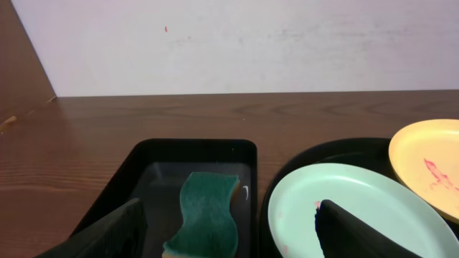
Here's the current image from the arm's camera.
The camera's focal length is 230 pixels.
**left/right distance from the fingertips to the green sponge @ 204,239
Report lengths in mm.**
26 to the left

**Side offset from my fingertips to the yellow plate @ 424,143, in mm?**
295 to the right

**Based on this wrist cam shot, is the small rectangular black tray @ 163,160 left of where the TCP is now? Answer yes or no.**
Yes

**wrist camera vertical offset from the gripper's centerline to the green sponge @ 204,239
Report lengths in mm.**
129 down

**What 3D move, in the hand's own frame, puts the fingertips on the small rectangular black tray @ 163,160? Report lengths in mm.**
112 to the left, then 143 down, then 252 forward

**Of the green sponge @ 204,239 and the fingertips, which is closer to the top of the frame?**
The fingertips

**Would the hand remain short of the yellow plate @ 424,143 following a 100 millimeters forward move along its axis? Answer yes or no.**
Yes

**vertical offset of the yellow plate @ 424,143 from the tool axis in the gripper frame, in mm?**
102 down

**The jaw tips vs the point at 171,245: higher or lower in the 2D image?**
Higher

